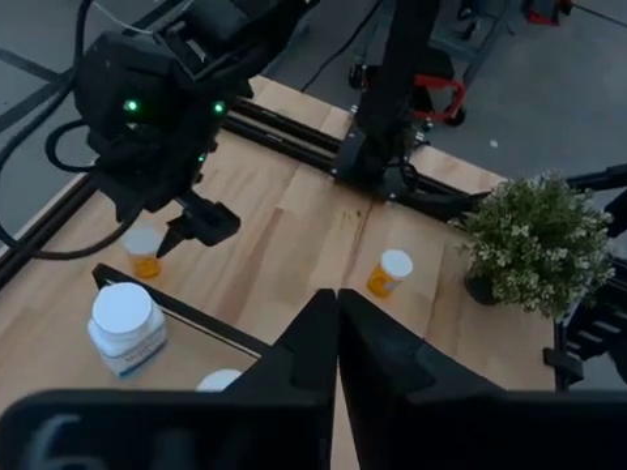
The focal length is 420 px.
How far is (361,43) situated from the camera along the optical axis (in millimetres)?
2623

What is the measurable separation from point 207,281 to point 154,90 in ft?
0.983

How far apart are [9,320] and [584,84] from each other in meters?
3.589

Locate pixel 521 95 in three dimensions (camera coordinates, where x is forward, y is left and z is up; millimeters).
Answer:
(2715, -1322, 884)

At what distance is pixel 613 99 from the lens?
9.754ft

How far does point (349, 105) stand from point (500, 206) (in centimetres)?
180.0

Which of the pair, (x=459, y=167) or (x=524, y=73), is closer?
(x=459, y=167)

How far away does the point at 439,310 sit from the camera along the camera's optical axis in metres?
0.636

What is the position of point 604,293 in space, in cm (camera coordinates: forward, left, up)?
(74.6, -50.7, -10.2)

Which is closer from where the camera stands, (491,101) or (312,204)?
(312,204)

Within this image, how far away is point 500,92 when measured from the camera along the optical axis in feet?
8.818

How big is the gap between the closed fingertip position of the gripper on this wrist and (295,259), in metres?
0.520

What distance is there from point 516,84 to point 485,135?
71.6 cm

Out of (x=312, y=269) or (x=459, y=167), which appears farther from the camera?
(x=459, y=167)

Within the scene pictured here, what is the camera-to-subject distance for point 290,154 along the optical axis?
747 mm

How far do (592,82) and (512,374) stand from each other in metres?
3.246

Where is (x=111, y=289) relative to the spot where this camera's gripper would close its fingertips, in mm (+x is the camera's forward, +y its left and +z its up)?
(188, 152, -19)

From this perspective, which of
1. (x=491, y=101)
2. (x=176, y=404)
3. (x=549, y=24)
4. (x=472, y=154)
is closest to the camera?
(x=176, y=404)

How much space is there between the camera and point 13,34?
198.0cm

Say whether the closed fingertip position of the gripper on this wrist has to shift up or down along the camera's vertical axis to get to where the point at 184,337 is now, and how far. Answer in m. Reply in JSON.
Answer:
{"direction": "down", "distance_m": 0.071}

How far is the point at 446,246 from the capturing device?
718 millimetres

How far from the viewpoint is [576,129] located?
2629mm

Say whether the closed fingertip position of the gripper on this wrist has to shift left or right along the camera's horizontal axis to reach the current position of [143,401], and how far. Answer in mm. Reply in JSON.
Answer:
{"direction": "left", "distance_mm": 21}

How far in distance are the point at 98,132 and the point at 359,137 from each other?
512 mm

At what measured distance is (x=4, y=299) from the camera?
0.492 metres

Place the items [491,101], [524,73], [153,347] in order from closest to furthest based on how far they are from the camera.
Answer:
[153,347] < [491,101] < [524,73]

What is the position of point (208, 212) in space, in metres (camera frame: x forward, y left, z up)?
(0.425, 0.107, 0.023)
